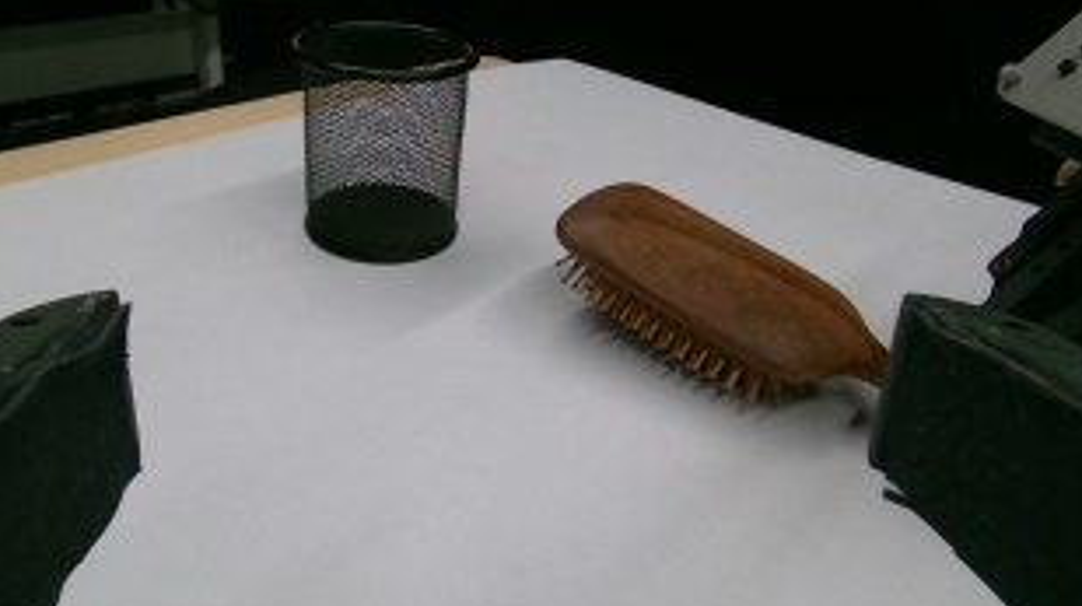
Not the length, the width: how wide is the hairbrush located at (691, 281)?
Around 6.3 cm, I'd say.
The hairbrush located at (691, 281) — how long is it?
Best guess, 13.7 cm.
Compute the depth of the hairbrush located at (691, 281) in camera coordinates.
I'd estimate 31.8 cm.
